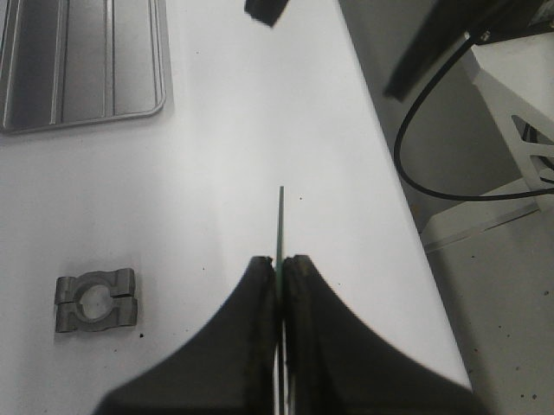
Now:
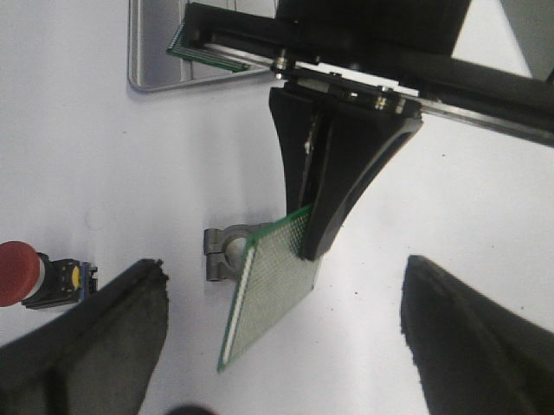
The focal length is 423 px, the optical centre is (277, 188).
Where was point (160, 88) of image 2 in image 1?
[25, 131]
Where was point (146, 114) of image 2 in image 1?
[9, 157]
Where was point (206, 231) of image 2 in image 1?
[59, 279]
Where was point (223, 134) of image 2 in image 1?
[89, 178]
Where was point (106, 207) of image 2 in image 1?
out of view
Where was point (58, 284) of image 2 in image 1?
out of view
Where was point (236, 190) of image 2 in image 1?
[97, 236]
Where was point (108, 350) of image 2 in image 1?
on the gripper
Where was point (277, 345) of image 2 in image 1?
hidden
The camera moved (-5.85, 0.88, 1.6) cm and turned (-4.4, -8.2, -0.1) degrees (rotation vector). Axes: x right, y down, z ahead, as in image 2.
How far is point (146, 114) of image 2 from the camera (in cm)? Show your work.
In image 1: (9, 157)
Lens distortion: small
Corrected for the turn = (9, 157) rotated by (4.4, 8.2, 0.1) degrees = (86, 127)
Shift in x = 86 - 146 = -60 px
Pixels from centre = 86 - 277 = -191 px
Depth = (focal length * move right - pixels from centre * move ahead) / shift = (423 * (-5.85) - (-191) * 1.6) / (-60) = (-2474.55 - (-305.6)) / (-60) = -2168.95 / (-60) = 36.1 cm
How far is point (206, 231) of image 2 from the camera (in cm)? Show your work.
In image 1: (59, 279)
Lens distortion: small
Corrected for the turn = (59, 279) rotated by (4.4, 8.2, 0.1) degrees = (133, 241)
Shift in x = 133 - 206 = -73 px
Pixels from centre = 133 - 277 = -144 px
Depth = (focal length * move right - pixels from centre * move ahead) / shift = (423 * (-5.85) - (-144) * 1.6) / (-73) = (-2474.55 - (-230.4)) / (-73) = -2244.15 / (-73) = 30.7 cm
